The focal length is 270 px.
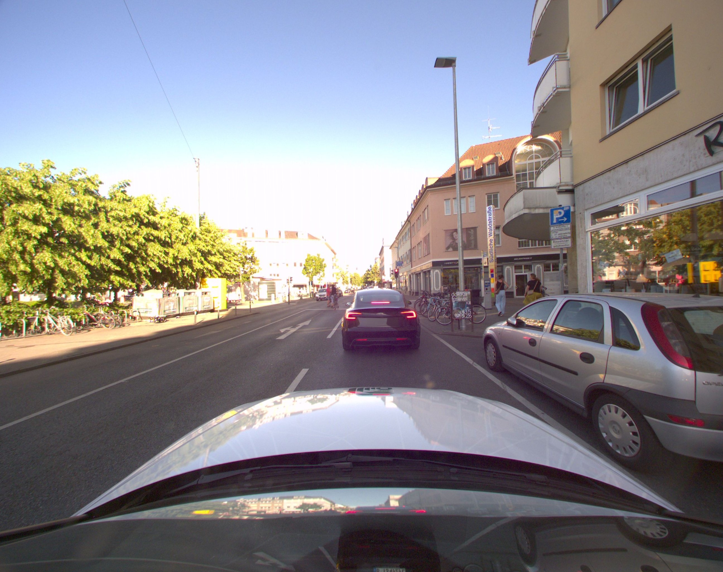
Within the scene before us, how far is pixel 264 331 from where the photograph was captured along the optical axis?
9728mm

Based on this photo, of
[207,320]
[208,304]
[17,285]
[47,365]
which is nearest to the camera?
[47,365]

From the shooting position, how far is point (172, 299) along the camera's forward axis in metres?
15.1

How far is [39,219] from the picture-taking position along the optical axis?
34.1ft

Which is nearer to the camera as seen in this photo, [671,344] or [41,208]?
[671,344]

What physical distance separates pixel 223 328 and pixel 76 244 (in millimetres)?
7148

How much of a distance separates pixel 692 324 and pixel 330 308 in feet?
57.8

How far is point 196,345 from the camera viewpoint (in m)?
7.90

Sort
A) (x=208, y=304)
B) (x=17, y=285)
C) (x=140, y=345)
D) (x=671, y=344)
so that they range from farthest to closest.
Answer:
(x=208, y=304) > (x=17, y=285) > (x=140, y=345) > (x=671, y=344)

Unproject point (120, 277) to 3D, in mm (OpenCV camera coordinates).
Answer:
(-11908, -345, 13079)

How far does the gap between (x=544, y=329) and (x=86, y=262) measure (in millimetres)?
16953

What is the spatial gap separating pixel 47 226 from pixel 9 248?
1.62 m

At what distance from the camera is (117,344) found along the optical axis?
8.59 m

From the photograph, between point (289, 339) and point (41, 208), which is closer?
point (289, 339)

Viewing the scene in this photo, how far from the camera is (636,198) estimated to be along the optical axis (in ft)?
21.7

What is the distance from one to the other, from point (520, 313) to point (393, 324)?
8.36 feet

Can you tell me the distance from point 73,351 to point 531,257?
28595mm

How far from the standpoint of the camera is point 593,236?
26.8 feet

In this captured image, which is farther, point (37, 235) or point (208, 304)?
point (208, 304)

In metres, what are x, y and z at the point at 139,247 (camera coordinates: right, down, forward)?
(-11.75, -1.89, 13.99)

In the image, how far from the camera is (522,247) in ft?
80.4

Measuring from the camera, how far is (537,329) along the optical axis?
3.47 meters

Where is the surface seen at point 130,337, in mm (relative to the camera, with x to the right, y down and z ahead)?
(-8540, 1905, 9770)
